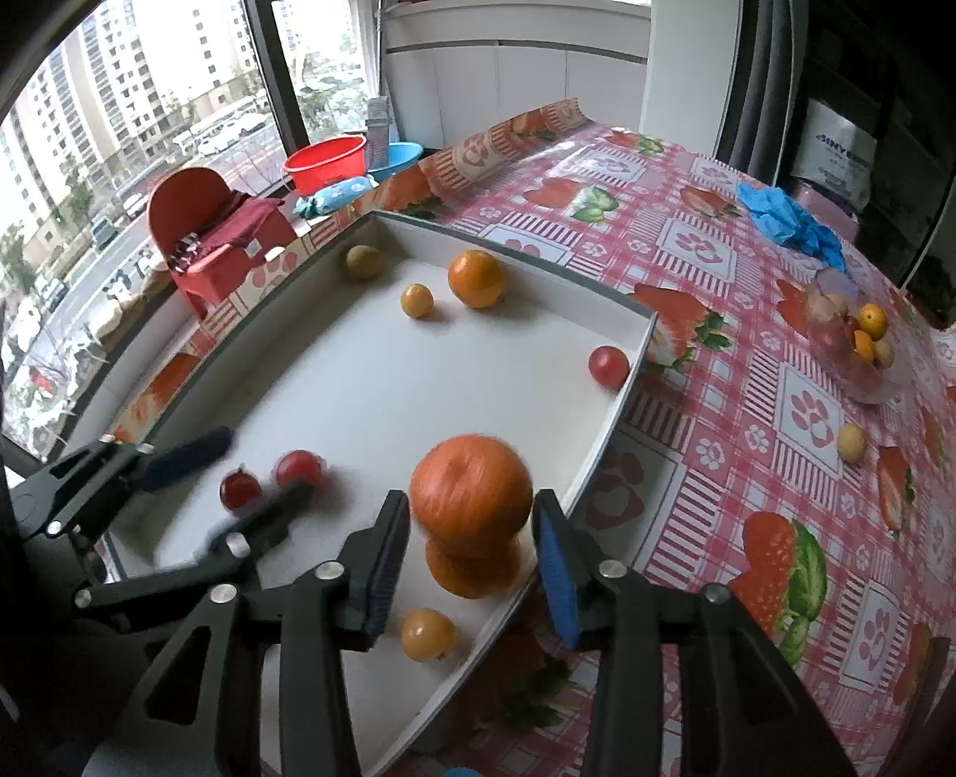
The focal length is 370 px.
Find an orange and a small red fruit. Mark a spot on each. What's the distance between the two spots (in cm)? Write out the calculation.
Orange: pixel (476, 276), depth ≈ 20.1 cm
Small red fruit: pixel (240, 486), depth ≈ 15.0 cm
Difference across the image ≈ 16.1 cm
Depth difference = 20.1 − 15.0 = 5.1 cm
Total distance = √(difference across the image² + depth difference²) = √(16.1² + 5.1²) = 16.9 cm
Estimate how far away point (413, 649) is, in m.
0.118
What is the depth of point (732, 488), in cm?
15.8
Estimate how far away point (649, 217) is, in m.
0.281
